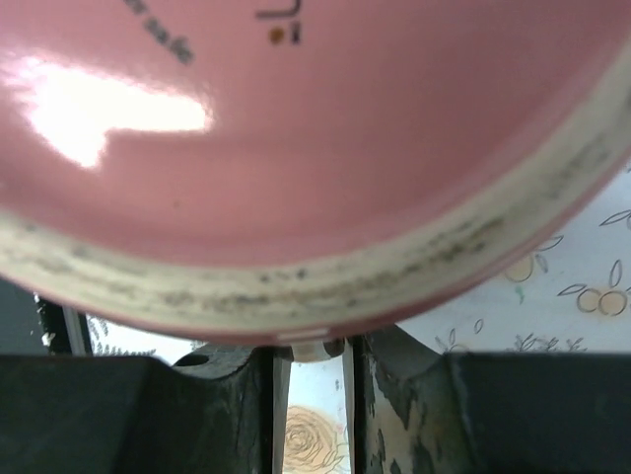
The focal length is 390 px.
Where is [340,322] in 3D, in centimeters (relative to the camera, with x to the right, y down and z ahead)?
(0.3, 1.0, 4.9)

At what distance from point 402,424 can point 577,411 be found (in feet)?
0.093

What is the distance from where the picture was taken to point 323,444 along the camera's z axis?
183 millimetres

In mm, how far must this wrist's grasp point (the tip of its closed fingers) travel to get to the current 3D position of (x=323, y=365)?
43

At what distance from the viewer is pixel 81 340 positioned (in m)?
0.198

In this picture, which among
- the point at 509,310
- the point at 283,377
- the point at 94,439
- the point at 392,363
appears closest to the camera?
the point at 94,439

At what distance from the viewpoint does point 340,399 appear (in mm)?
175

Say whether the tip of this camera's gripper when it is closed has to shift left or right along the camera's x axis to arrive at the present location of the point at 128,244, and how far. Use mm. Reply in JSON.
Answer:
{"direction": "left", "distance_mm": 21}

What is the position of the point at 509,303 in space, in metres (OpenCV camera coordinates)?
(0.074, 0.024, 0.150)

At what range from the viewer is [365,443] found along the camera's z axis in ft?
0.279

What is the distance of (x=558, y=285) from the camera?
144 millimetres

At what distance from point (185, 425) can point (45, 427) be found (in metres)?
0.020

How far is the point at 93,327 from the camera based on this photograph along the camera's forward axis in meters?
0.193

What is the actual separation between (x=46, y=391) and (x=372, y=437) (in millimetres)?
58

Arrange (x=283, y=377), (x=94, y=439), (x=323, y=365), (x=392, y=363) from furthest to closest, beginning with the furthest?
(x=323, y=365), (x=283, y=377), (x=392, y=363), (x=94, y=439)

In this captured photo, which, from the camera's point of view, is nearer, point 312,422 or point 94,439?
point 94,439

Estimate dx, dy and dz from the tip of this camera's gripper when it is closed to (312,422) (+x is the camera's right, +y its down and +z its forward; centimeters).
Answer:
(-0.2, 6.6, 3.2)

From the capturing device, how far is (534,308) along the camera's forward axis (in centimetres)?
14.8

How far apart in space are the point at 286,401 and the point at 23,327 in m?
0.162

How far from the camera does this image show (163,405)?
0.136 feet

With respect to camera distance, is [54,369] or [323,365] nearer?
[54,369]

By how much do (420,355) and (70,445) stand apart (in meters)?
0.062

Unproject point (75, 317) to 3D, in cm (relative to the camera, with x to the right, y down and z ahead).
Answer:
(-12.4, 3.9, 19.5)

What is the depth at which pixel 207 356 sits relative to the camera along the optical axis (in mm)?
77

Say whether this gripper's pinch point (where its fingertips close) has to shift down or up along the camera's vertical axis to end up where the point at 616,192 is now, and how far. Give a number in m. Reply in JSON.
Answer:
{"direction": "up", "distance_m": 0.036}

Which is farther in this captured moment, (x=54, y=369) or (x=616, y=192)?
(x=616, y=192)
